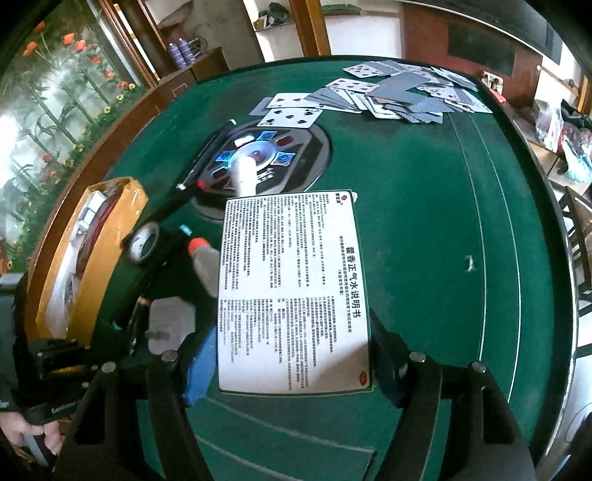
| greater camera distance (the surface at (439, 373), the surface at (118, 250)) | the surface at (118, 250) |
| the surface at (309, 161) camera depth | 10 inches |
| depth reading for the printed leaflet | 4 inches |
